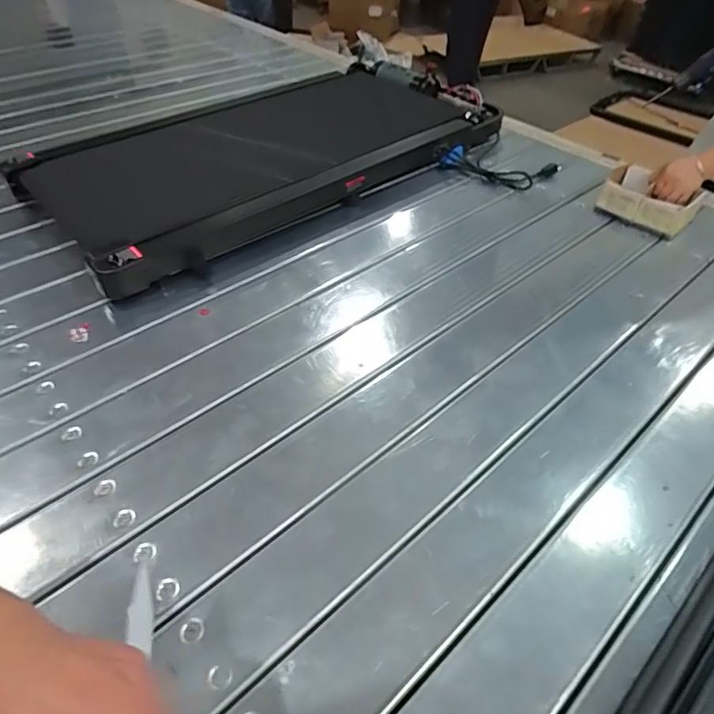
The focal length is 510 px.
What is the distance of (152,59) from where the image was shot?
1.892 metres

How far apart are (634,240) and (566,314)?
1.106ft

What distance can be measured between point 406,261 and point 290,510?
0.542m

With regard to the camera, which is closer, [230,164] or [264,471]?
[264,471]

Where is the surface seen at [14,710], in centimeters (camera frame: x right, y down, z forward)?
(-16.0, 16.5, 23.7)

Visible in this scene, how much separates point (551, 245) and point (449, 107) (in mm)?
681

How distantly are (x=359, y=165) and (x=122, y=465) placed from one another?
2.671 feet

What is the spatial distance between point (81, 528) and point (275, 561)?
215 mm

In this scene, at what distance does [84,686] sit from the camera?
25.3cm

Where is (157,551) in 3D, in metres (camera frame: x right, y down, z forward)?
(-0.213, 0.208, 0.541)

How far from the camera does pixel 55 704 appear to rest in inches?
9.60

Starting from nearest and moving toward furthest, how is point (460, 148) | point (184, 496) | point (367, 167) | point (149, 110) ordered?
point (184, 496), point (367, 167), point (460, 148), point (149, 110)

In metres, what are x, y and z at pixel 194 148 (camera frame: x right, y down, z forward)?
(-0.371, -0.477, 1.157)

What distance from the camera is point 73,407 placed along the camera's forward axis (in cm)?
68.1

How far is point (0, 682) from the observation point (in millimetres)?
242

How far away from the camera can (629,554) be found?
0.557 m

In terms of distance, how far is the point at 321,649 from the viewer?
48.0cm

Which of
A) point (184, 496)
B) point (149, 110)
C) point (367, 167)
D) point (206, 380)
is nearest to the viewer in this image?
point (184, 496)

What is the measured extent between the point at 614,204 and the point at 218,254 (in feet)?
2.658

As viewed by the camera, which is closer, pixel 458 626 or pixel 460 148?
pixel 458 626

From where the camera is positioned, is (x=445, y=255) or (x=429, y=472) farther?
(x=445, y=255)

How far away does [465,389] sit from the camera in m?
0.721

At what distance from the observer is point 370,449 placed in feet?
2.114
